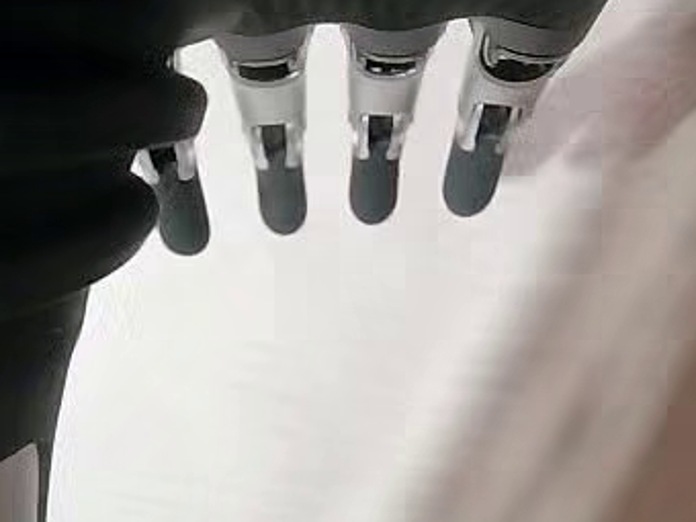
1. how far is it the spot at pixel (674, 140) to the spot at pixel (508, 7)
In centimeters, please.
18.4
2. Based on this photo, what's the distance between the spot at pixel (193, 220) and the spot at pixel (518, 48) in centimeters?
9.4
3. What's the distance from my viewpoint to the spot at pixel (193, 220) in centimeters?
17.4
